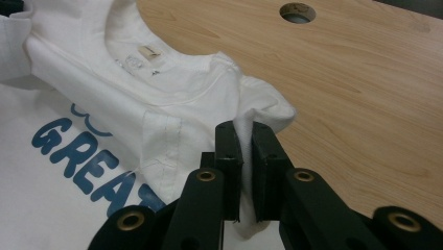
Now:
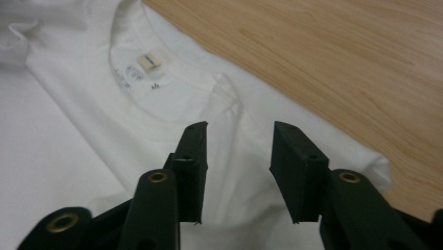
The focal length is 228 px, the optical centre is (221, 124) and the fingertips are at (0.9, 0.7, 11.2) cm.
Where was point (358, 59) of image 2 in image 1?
[316, 92]
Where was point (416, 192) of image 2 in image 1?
[360, 200]
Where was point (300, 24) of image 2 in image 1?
[267, 65]
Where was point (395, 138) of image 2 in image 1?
[344, 156]
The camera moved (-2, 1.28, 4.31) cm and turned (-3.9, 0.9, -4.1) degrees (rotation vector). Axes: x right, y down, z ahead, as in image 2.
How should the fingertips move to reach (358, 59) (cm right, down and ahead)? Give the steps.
In image 1: (316, 92)
Lens distortion: small
With the camera's turn undone = (316, 92) rotated by (3.9, -0.9, 4.1) degrees = (315, 83)
Shift in x = 315 - 358 = -43 px
Pixels from centre = 315 - 221 = 94 px
Depth = (focal length × move right - pixels from centre × move ahead) / shift = (228 × (-2) - 94 × 4.31) / (-43) = (-456 - 405.14) / (-43) = -861.14 / (-43) = 20.0 cm
Right of the camera ≈ 12.2 cm
Down from the camera ≈ -5.8 cm
Offset = (right, down, depth) - fingertips = (12.2, -5.8, 20.0) - (0.9, 0.7, 11.2) = (11.3, -6.5, 8.8) cm
Between the fingers? no
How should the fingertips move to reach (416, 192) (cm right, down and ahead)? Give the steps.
In image 1: (360, 200)
Lens distortion: small
With the camera's turn undone = (360, 200) rotated by (3.9, -0.9, 4.1) degrees = (347, 192)
Shift in x = 347 - 416 = -69 px
Pixels from centre = 347 - 221 = 126 px
Depth = (focal length × move right - pixels from centre × move ahead) / shift = (228 × (-2) - 126 × 4.31) / (-69) = (-456 - 543.06) / (-69) = -999.06 / (-69) = 14.5 cm
Right of the camera ≈ 12.6 cm
Down from the camera ≈ 4.4 cm
Offset = (right, down, depth) - fingertips = (12.6, 4.4, 14.5) - (0.9, 0.7, 11.2) = (11.7, 3.7, 3.3) cm
Between the fingers? no
